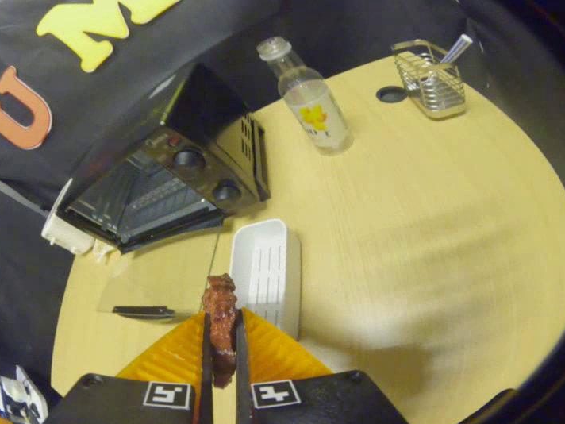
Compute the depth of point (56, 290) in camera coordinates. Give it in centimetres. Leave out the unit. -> 60.4
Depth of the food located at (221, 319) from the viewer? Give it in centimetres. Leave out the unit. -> 11.8
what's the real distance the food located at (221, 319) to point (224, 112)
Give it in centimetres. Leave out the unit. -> 31.7
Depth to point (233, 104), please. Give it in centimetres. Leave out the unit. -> 38.3
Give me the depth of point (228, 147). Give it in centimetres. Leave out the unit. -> 29.6
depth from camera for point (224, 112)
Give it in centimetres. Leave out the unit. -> 33.5
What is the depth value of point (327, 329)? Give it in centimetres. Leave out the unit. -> 23.1
